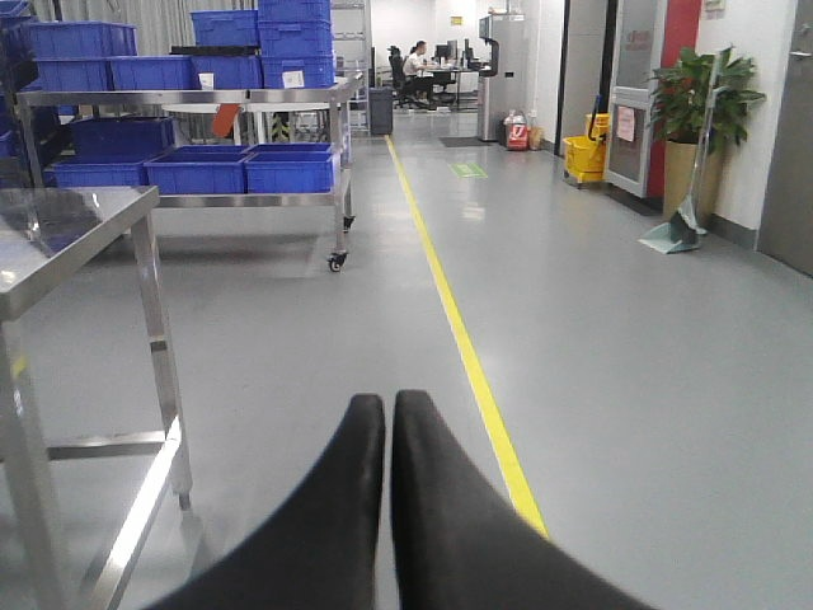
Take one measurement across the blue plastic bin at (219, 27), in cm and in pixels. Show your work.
Actual size ≈ 28.4 cm
Endpoints: (194, 27), (257, 27)
Size in the image = 257 - 194 = 63 px
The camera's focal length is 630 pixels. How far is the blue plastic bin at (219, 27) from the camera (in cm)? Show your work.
Distance from the camera = focal length * actual size / size in the image = 630 * 28.4 / 63 = 284.0 cm
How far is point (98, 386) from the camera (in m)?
2.03
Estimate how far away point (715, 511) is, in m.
1.48
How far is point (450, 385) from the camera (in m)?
2.03
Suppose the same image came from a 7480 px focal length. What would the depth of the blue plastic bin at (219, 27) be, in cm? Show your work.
Distance from the camera = focal length * actual size / size in the image = 7480 * 28.4 / 63 = 3371.9 cm
